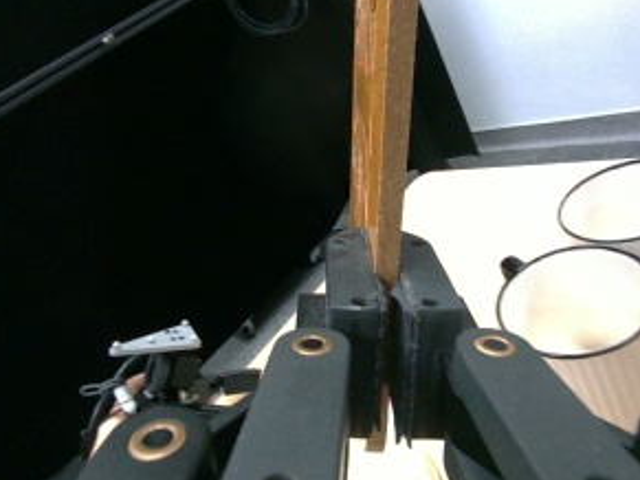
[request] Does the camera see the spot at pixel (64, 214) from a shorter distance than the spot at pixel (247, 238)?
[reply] yep
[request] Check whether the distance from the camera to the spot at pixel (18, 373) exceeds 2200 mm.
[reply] nope
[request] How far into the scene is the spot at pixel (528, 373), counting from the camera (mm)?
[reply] 65
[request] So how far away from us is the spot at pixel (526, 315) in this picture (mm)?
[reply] 301
